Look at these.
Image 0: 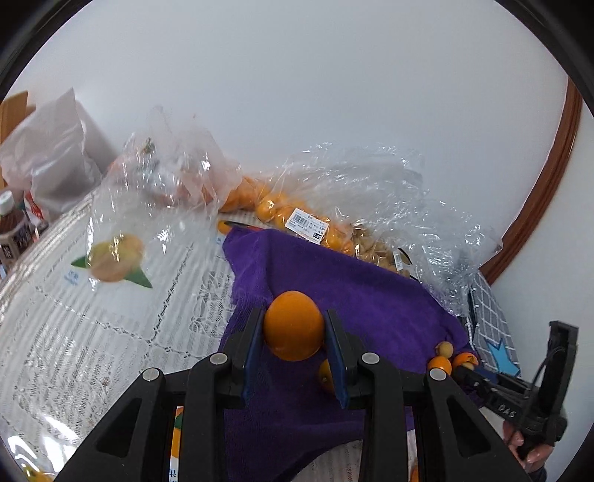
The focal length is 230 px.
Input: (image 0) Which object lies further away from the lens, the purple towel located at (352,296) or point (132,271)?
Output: purple towel located at (352,296)
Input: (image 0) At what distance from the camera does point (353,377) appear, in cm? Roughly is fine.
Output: 7
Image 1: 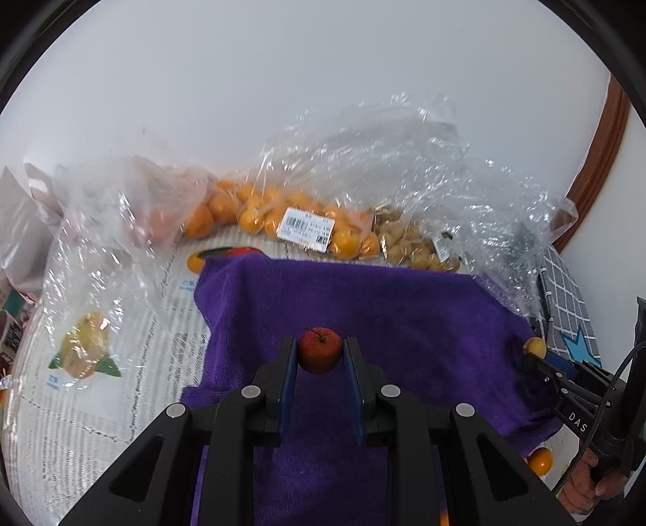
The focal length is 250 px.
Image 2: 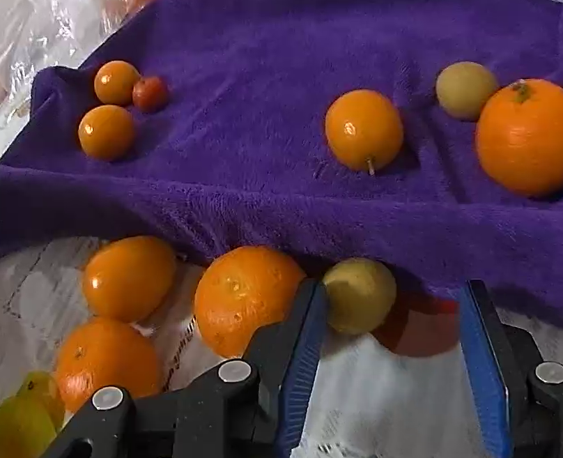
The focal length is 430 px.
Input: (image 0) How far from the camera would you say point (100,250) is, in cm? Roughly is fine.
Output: 15
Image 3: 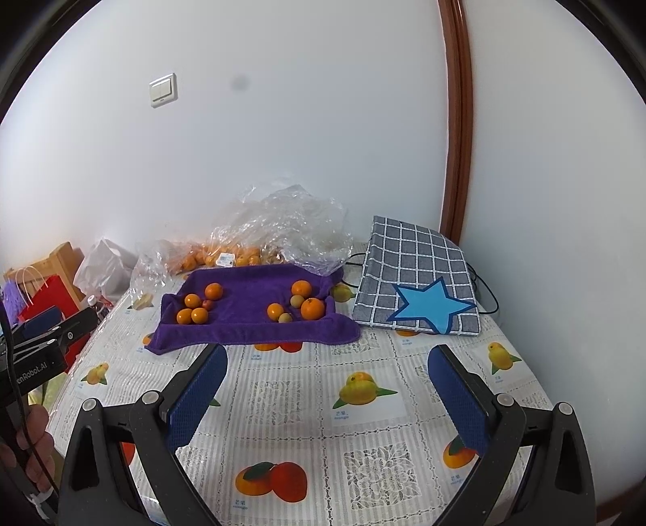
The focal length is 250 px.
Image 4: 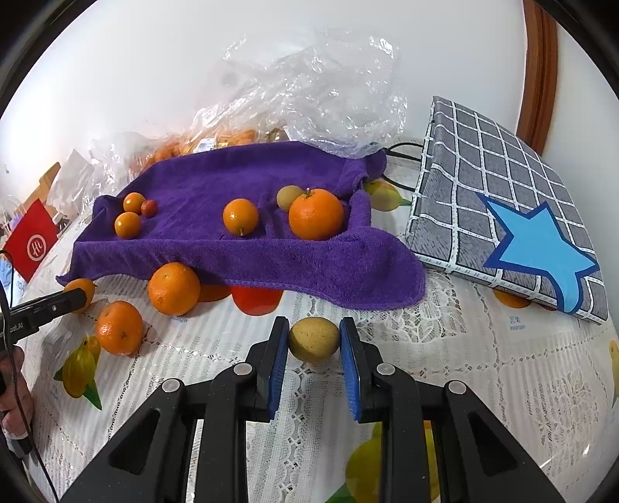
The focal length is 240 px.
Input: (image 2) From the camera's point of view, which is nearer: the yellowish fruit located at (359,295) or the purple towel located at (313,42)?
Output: yellowish fruit
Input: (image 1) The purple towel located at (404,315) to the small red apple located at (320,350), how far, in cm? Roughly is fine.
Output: 15
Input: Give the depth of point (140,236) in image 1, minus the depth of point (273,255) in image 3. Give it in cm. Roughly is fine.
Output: -43
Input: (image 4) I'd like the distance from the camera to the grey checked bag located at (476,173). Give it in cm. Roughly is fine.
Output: 22
